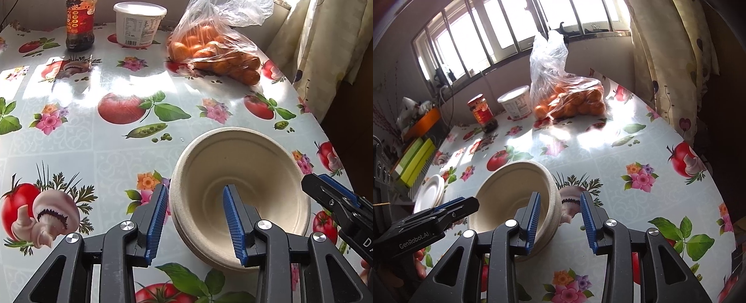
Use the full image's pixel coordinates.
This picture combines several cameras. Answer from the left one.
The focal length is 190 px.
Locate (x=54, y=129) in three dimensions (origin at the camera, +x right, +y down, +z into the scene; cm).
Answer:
(-16.9, -2.6, 19.6)

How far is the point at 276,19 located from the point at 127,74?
62.7cm

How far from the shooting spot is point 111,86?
26.5 cm

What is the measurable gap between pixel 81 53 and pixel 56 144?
0.758 feet

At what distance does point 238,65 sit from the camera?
34.7 centimetres

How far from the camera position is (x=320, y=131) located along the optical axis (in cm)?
32.5

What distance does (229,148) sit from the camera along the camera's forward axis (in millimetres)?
182

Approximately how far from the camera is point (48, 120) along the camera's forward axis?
0.653 ft

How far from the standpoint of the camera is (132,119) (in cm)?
23.8

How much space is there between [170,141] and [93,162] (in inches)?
3.81

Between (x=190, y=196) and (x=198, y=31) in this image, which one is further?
(x=198, y=31)

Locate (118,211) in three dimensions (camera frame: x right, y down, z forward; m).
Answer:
(-0.066, 0.059, 0.169)

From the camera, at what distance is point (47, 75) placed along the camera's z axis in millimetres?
243

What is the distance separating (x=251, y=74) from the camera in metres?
0.36

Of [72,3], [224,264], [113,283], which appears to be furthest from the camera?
[72,3]

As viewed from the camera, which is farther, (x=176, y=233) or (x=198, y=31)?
(x=198, y=31)

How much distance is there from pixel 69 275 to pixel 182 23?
386mm
